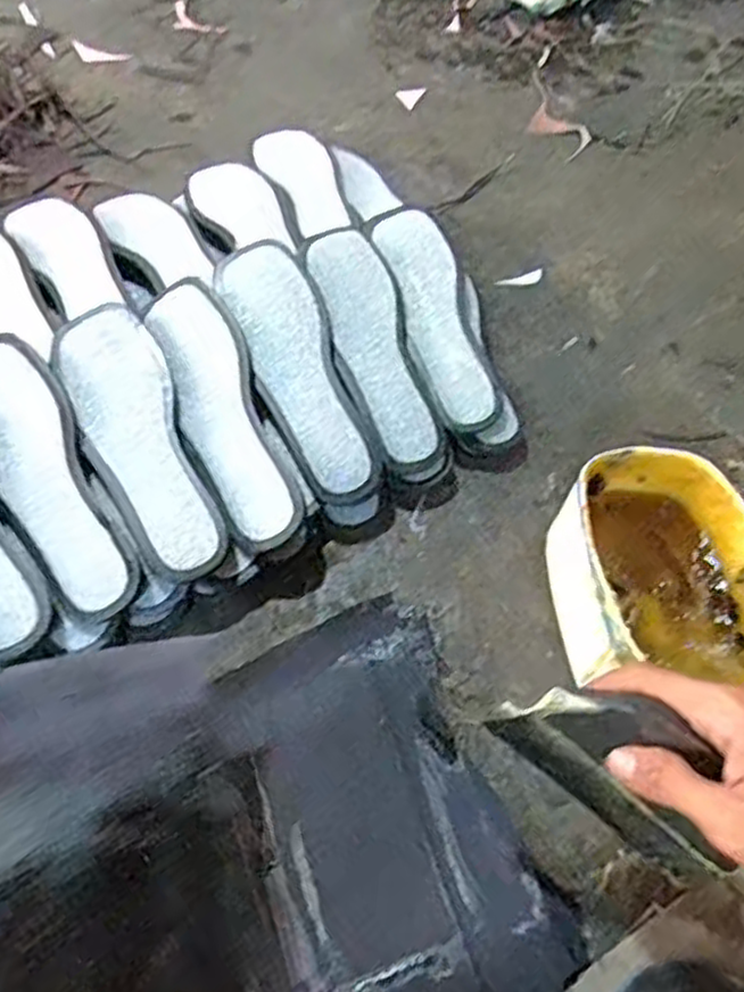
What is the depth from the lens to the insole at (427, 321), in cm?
72.3
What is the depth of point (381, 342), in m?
0.681
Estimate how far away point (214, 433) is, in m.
0.620
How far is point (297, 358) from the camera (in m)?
0.654
